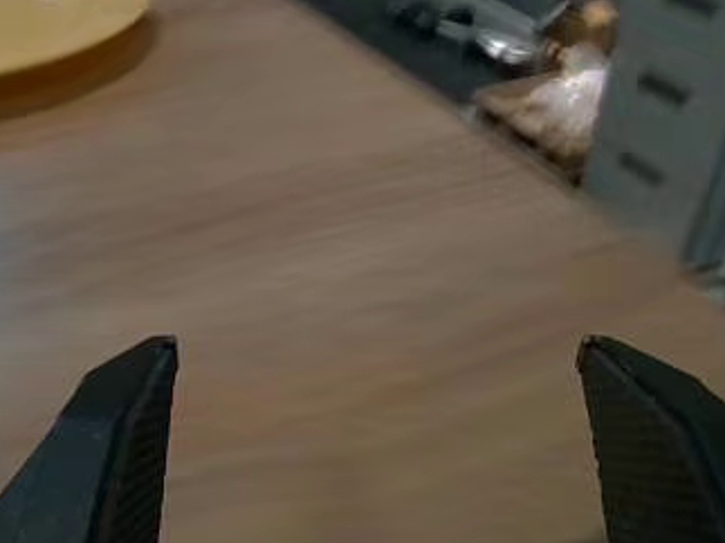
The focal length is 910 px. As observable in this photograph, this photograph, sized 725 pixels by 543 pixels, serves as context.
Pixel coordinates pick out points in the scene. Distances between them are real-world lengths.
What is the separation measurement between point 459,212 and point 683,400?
0.601ft

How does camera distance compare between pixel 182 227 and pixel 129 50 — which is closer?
pixel 182 227

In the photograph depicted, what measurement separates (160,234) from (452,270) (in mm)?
80

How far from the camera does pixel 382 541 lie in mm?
170

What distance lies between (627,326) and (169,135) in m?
0.156

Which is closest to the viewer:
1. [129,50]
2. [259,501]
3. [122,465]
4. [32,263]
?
[122,465]

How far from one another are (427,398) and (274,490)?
43 mm

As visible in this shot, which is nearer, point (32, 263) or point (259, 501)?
point (259, 501)

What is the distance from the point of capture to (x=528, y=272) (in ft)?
0.817

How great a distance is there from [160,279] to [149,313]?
1.4cm

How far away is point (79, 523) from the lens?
2.83 inches

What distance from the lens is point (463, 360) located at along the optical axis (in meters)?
0.216

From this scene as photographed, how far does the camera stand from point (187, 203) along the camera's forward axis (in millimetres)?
264

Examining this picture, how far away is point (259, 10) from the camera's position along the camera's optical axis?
40.9 cm

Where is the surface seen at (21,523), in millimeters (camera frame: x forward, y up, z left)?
(72, -20, 27)

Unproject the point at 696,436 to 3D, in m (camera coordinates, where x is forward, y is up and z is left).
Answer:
(0.086, -0.015, -0.030)

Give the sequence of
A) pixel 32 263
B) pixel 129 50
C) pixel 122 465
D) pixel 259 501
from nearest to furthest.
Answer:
pixel 122 465 → pixel 259 501 → pixel 32 263 → pixel 129 50

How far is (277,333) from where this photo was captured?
0.716ft

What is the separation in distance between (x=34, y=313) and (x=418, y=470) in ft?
0.327

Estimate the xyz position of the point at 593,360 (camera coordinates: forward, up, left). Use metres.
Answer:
(0.108, -0.010, -0.026)

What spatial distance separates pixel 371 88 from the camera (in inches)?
13.53

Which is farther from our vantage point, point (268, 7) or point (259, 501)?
point (268, 7)

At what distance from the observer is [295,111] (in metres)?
0.323
